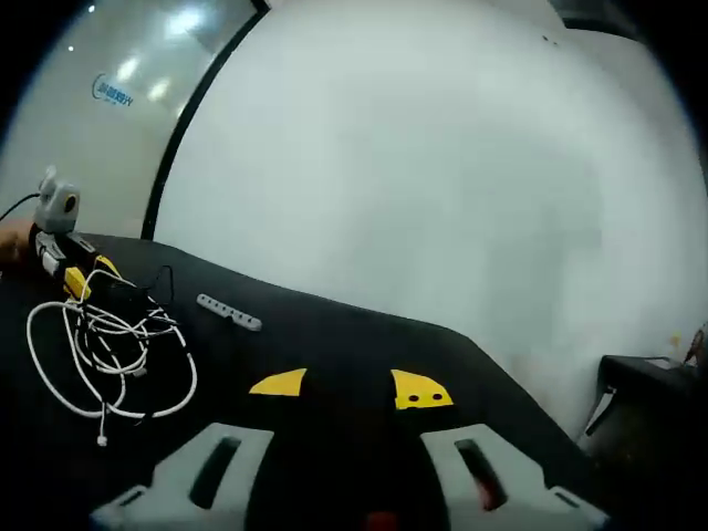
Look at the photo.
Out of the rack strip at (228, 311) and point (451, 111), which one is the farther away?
Point (451, 111).
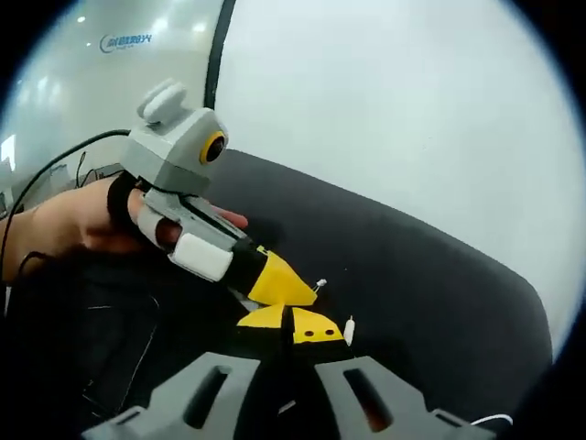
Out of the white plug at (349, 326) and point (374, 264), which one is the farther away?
Point (374, 264).
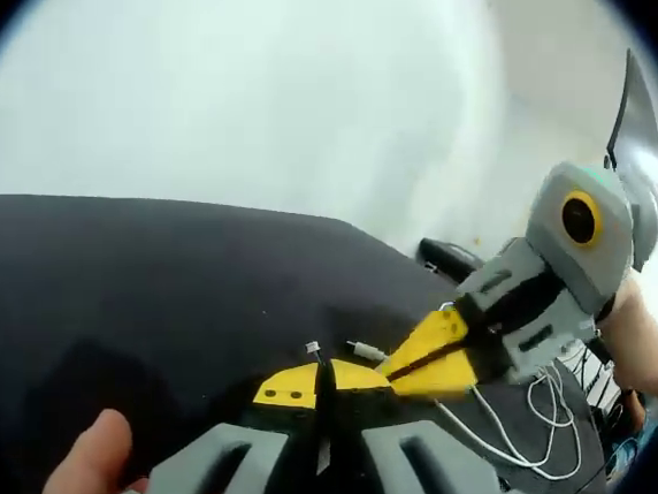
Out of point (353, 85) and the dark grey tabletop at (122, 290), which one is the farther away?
Point (353, 85).
